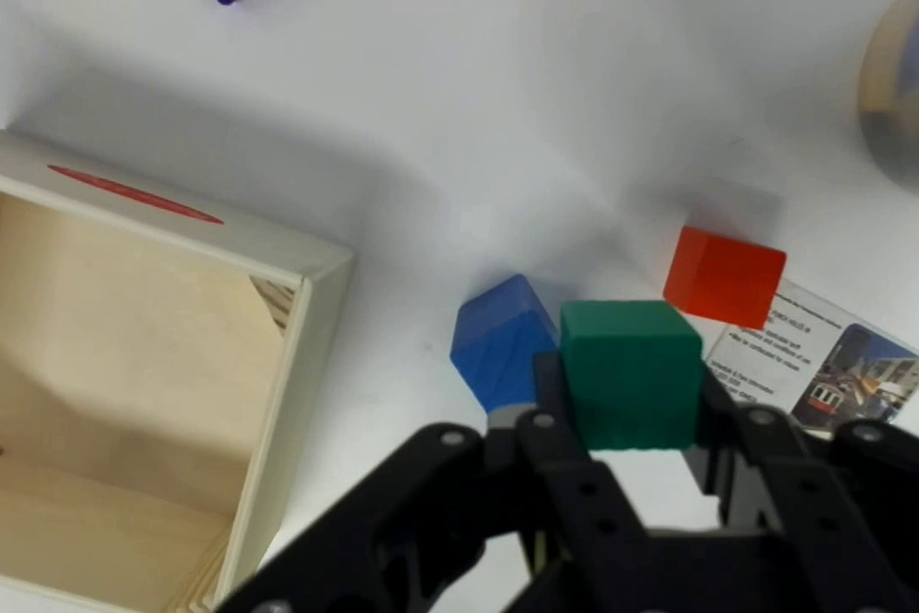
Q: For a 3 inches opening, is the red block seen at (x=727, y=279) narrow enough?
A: Yes.
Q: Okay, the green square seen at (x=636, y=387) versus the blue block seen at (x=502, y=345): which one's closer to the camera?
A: The green square.
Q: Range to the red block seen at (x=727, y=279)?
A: Its depth is about 21.4 centimeters.
